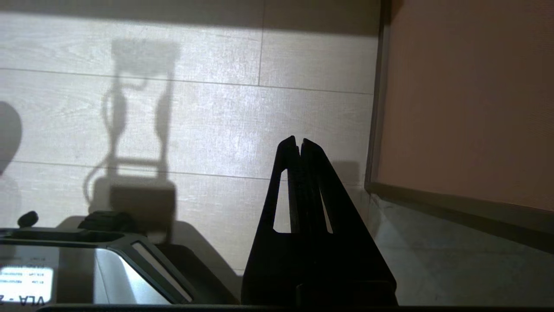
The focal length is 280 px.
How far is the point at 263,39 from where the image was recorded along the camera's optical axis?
0.599 m

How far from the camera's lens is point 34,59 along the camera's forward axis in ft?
1.948

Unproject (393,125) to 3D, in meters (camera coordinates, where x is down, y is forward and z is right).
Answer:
(-0.054, 0.506, 0.208)

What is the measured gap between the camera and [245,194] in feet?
1.957

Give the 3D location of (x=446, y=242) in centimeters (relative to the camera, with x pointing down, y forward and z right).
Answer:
(18.9, 60.4, 36.4)

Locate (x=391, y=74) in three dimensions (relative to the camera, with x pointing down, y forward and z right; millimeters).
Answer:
(-156, 539, 217)

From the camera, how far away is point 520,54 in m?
0.249

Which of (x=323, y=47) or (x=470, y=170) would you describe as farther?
(x=323, y=47)

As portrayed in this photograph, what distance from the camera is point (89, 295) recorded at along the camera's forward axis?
0.348 metres

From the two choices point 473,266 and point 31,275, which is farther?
point 473,266

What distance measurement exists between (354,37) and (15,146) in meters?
0.759

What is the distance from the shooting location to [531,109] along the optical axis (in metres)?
0.234

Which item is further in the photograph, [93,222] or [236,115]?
[236,115]

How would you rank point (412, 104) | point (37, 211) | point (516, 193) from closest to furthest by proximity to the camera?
point (516, 193), point (412, 104), point (37, 211)

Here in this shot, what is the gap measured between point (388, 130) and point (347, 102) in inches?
4.46

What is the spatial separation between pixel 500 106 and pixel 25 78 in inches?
32.61

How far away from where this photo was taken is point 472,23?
1.040 ft

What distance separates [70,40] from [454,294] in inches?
39.25

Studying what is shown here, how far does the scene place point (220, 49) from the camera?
1.963 ft

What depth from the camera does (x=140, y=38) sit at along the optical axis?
1.957 ft

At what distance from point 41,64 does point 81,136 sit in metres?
0.175

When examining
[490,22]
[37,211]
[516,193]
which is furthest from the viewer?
[37,211]

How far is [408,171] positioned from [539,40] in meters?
0.237
